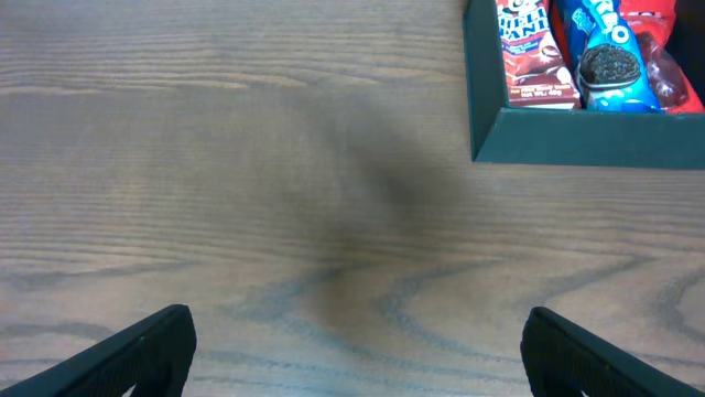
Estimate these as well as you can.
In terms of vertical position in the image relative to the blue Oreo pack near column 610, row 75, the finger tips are further down.
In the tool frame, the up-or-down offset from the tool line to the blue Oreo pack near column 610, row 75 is 39 mm up.
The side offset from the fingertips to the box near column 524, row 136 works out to 134 mm to the right.
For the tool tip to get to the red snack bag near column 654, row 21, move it 266 mm to the right, 75 mm up and 282 mm forward.
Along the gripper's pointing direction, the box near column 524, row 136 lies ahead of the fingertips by 203 mm.
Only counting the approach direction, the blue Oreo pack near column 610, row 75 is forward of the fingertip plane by 206 mm.
